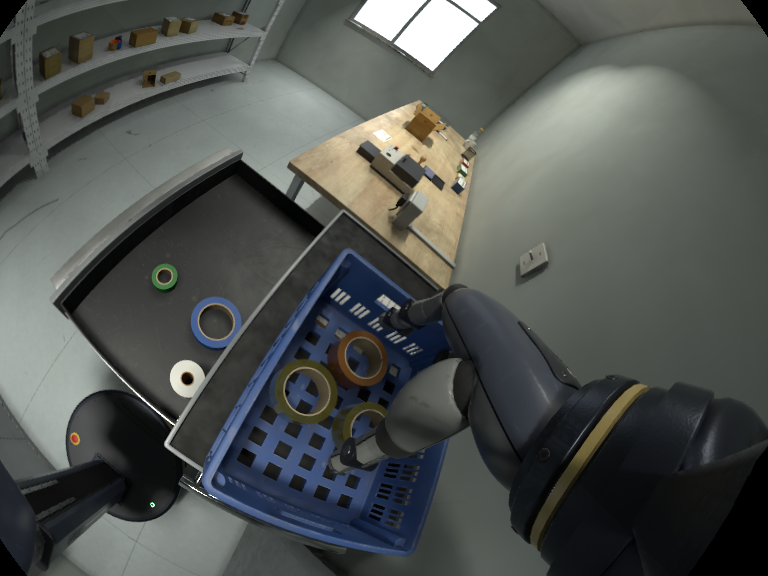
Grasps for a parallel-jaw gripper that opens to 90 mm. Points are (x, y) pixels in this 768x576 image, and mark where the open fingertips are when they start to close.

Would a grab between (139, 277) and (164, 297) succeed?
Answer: No

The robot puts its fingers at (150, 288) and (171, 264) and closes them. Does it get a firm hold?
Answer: Yes

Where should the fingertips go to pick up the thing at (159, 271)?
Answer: [[149, 283], [181, 275]]

